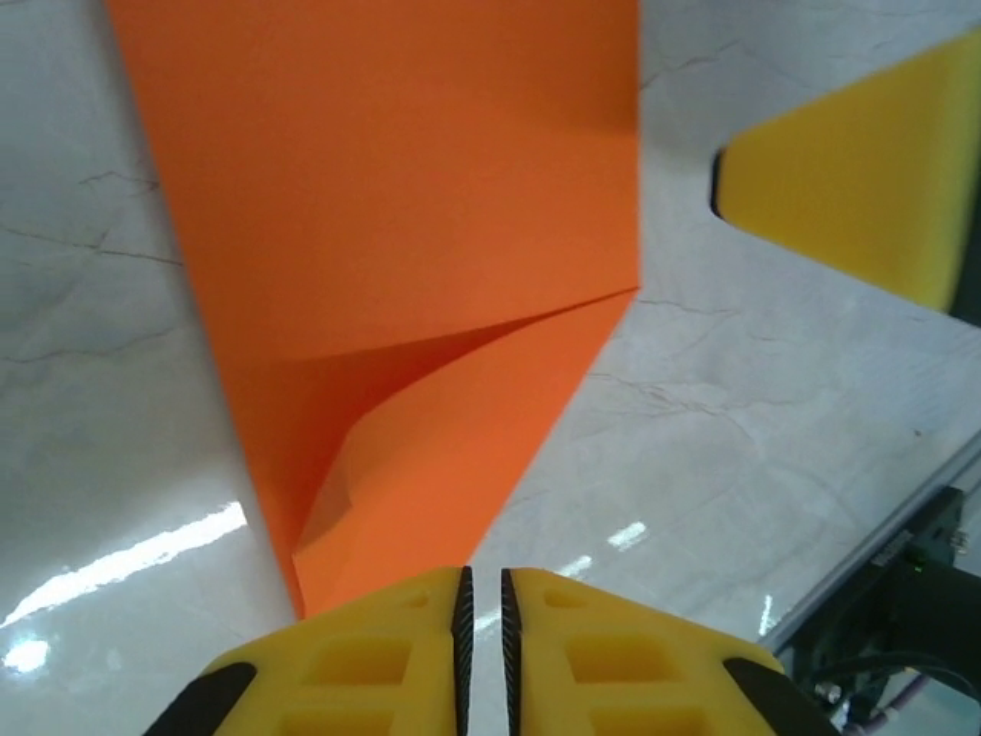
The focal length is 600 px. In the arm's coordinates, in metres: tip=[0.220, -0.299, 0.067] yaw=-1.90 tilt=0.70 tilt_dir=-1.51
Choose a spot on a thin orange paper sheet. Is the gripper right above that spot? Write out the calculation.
Thin orange paper sheet: pixel (400, 180)
Spot straight below the gripper: (345, 494)
Offset right in the picture ≈ 0.015 m
Offset up in the picture ≈ 0.067 m
Picture right, in the arm's axes = (cos(yaw), sin(yaw)) = (cos(-1.90), sin(-1.90)) = (-0.323, -0.946)
Picture up, in the arm's axes = (-sin(yaw), cos(yaw)) = (0.946, -0.323)
Move = offset right × picture right + offset up × picture up = 0.015 × (-0.323, -0.946) + 0.067 × (0.946, -0.323) = (0.059, -0.036) m
Target = tip + move = (0.220, -0.299) + (0.059, -0.036) = (0.279, -0.335) m
Length of the move = √(0.059² + (-0.036)²) = 0.069 m
Lined up (within 0.02 m)? 0.069 ≥ 0.02, so no
